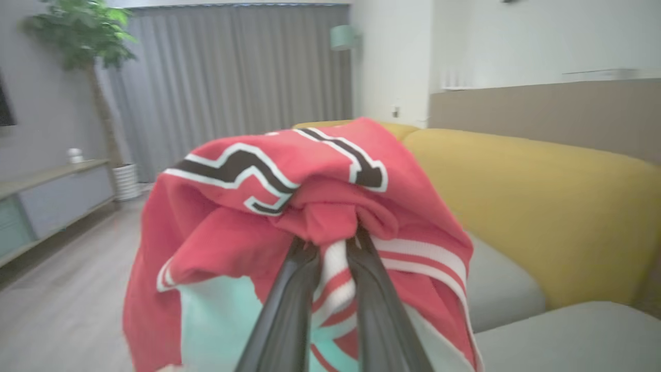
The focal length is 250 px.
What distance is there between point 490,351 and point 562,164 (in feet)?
1.90

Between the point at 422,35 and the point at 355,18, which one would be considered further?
the point at 355,18

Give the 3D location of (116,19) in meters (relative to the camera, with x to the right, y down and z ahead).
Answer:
(-2.053, -1.715, 2.288)

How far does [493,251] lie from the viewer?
0.84m

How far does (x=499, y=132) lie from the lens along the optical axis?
4.000ft

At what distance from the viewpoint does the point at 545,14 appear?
1.14m

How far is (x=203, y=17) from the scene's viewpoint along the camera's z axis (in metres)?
2.93

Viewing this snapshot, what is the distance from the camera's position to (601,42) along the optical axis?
0.93m

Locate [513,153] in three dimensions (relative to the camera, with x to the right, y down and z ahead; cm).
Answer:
(64.1, -15.6, 86.9)

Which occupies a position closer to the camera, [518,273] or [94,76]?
[518,273]

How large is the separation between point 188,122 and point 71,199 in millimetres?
1749

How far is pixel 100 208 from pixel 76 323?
187.7 centimetres

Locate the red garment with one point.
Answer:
(289, 217)

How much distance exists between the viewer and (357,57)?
125.58 inches

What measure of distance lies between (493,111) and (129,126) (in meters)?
3.85

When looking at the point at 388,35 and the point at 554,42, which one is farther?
the point at 388,35

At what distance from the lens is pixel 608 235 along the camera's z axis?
610mm

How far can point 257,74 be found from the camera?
3.24 m
